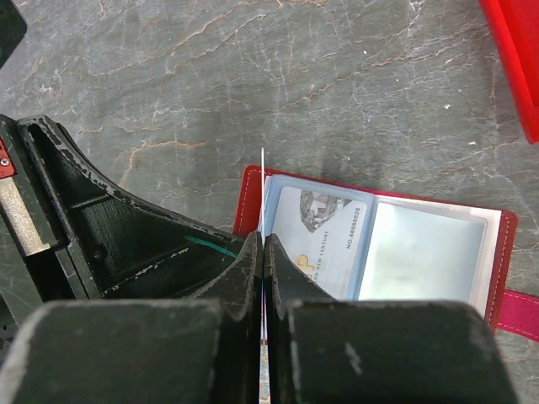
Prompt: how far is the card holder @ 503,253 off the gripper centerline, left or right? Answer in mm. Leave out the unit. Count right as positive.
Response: 129

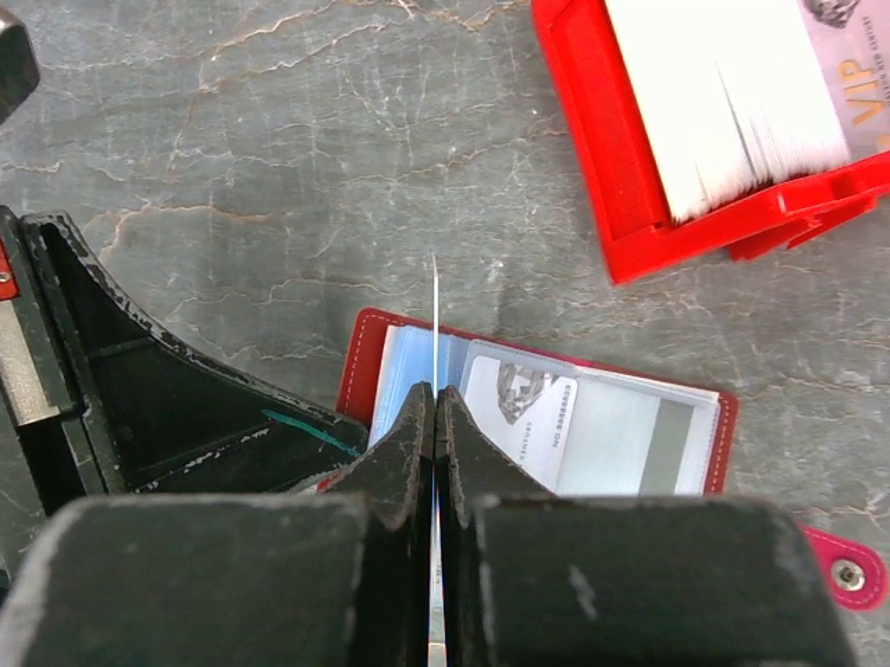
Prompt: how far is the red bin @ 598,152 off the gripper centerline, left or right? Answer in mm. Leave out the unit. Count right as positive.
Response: 60

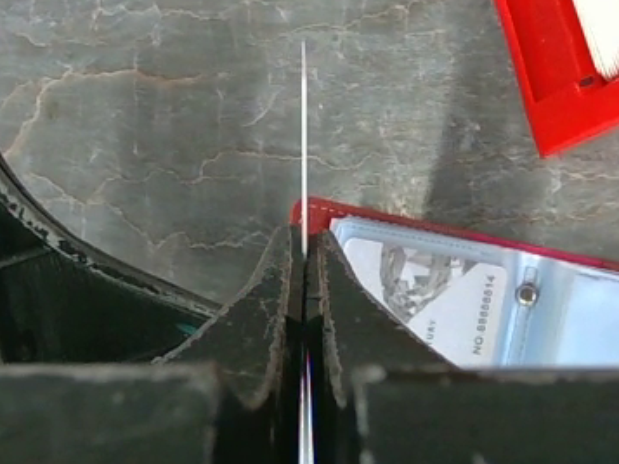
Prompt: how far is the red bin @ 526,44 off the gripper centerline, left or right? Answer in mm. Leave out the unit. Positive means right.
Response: 65

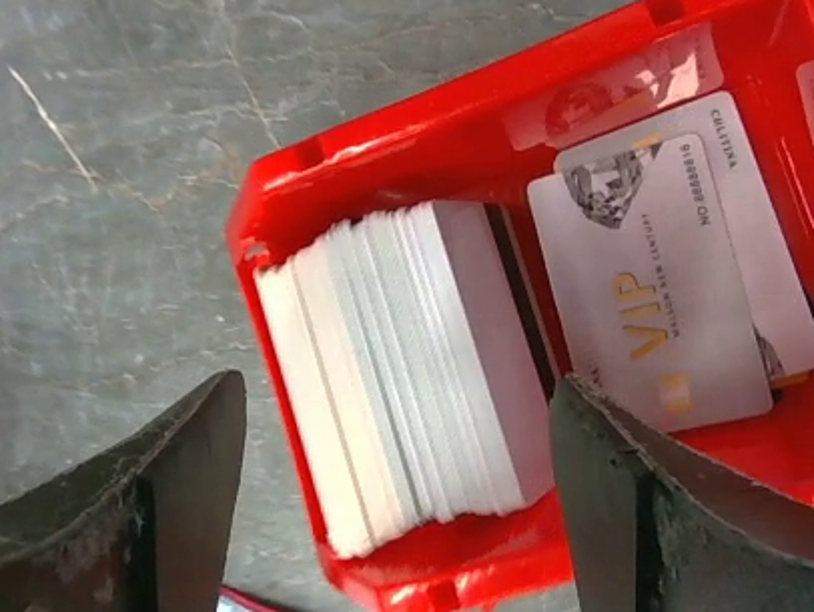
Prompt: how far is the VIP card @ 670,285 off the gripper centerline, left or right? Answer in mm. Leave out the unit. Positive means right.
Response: 83

